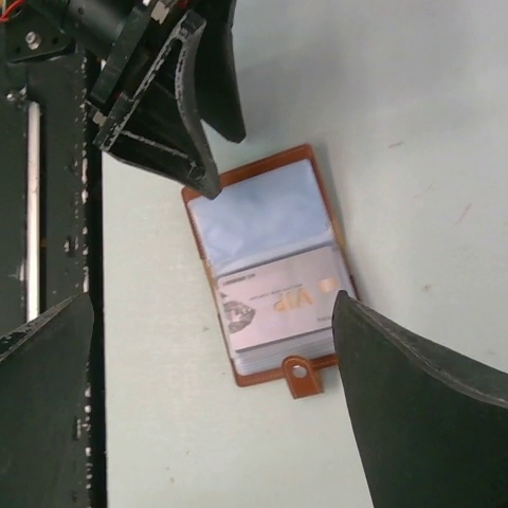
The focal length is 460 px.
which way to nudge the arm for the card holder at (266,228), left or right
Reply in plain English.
Right, judging by the image.
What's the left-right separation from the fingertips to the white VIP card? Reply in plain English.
From here, 4.7 cm right.
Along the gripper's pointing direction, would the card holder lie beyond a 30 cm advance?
no
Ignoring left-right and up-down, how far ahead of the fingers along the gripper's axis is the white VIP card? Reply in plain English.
Close to 10.1 cm.
